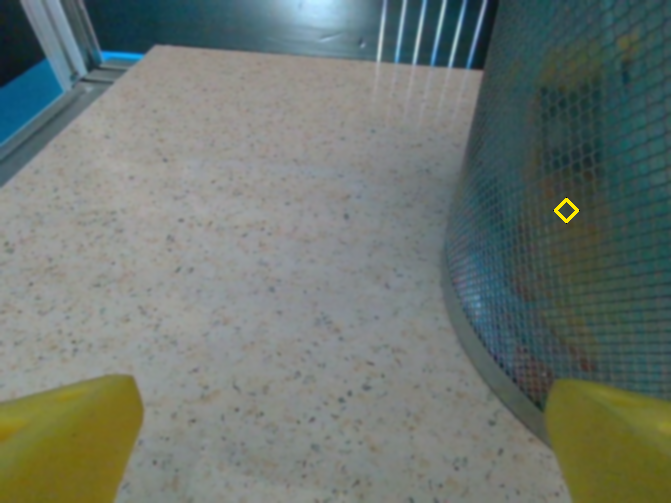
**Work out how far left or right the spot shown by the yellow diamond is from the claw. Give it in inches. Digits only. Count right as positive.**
2.5

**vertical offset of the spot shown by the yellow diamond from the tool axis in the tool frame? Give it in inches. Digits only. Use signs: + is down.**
-1.2

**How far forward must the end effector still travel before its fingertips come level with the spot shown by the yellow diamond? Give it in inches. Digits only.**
1.7

